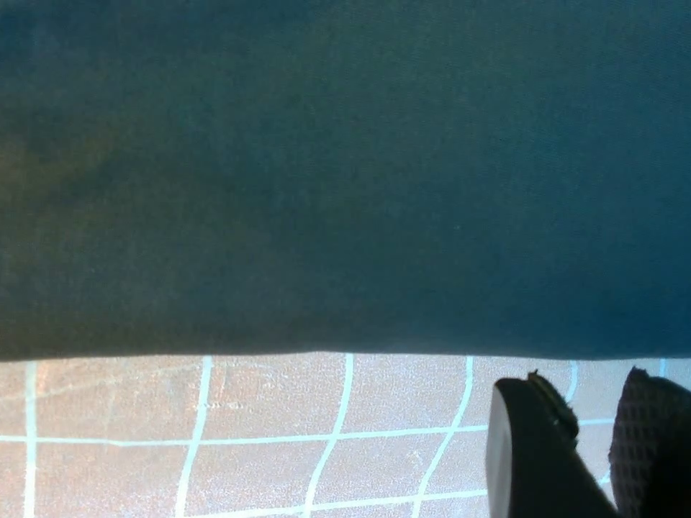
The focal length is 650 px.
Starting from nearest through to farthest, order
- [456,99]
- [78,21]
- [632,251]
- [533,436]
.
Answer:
1. [533,436]
2. [78,21]
3. [456,99]
4. [632,251]

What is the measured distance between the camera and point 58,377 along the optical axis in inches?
7.71

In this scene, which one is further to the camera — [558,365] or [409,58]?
[558,365]

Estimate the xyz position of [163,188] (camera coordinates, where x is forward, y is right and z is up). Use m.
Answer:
(0.183, -0.051, 0.020)

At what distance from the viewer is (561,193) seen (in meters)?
0.23

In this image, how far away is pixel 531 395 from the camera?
0.349 ft

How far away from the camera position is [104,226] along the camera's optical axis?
180 mm

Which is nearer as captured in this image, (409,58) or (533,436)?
(533,436)

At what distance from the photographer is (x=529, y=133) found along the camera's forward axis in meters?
0.21

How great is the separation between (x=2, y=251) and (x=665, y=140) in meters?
0.22

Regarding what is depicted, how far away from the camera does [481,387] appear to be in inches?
10.12

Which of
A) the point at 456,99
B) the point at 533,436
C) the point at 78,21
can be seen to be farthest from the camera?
the point at 456,99

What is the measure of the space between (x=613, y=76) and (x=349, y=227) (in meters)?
0.10

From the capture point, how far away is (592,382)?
27.8 centimetres

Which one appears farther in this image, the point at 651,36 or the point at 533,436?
the point at 651,36

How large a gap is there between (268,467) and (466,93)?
0.479 ft

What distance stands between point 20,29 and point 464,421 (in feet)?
0.66

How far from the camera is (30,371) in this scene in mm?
192

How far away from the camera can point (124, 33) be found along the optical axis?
0.554 ft

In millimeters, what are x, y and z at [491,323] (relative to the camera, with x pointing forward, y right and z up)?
(234, 52, -23)

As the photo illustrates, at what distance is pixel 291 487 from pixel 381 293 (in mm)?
84

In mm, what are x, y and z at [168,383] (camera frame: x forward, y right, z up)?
(209, -57, -40)

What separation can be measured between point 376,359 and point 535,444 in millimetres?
142
